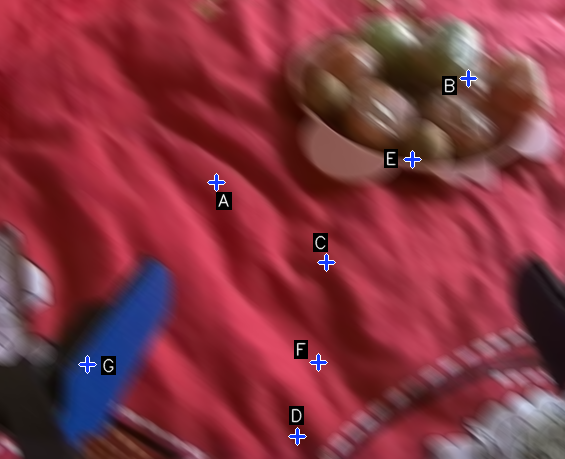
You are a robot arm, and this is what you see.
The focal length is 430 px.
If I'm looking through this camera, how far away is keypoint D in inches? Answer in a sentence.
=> The camera is 5.8 in from keypoint D.
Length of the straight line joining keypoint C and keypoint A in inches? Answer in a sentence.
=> I'd say 2.6 in.
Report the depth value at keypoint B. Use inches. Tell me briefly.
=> 8.5 in, roughly.
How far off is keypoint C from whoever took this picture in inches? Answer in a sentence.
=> Its depth is about 7.4 in.
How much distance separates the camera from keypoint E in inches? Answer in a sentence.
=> I'd estimate 8.3 in.
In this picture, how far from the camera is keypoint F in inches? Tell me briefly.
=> Roughly 6.6 in from the viewpoint.
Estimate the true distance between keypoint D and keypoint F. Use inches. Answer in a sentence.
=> It's about 1.3 in.
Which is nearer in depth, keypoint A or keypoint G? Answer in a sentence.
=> Keypoint G is nearer the lens.
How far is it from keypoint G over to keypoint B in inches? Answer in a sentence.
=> My estimate is 9.2 in.
